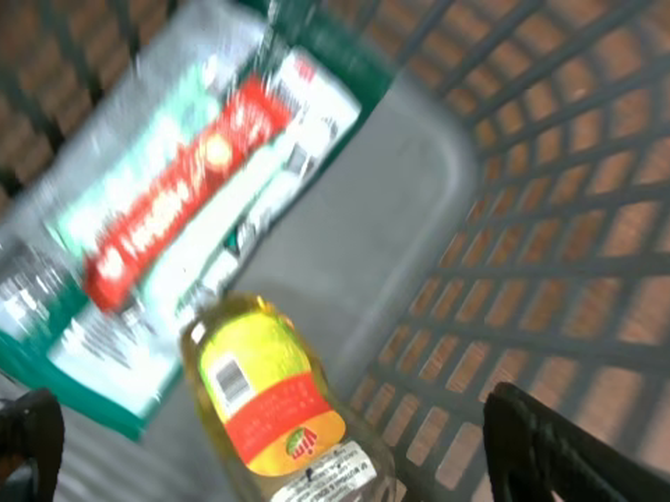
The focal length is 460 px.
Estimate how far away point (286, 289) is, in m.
0.284
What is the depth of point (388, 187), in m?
0.305
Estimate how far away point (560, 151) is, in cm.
23.5
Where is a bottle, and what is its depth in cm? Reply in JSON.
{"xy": [303, 453], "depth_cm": 16.6}
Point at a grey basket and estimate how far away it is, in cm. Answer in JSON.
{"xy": [554, 293], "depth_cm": 18.9}
